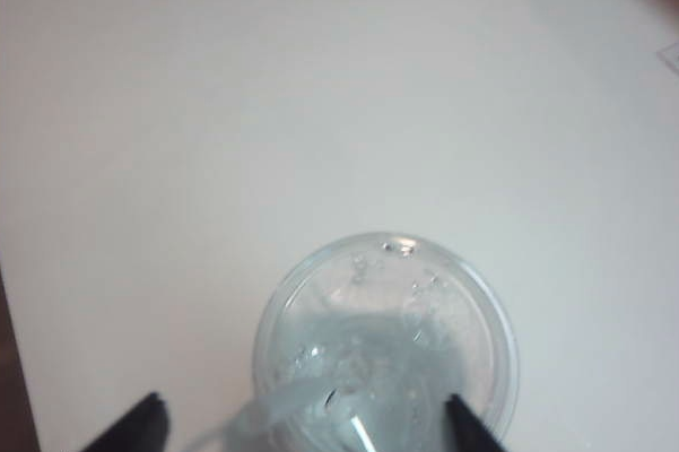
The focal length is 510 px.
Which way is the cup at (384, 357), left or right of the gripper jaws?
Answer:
right
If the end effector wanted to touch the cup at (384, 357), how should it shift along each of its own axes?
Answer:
right by 1.8 centimetres / down by 5.4 centimetres / forward by 6.4 centimetres
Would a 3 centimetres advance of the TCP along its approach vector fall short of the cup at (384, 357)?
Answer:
yes
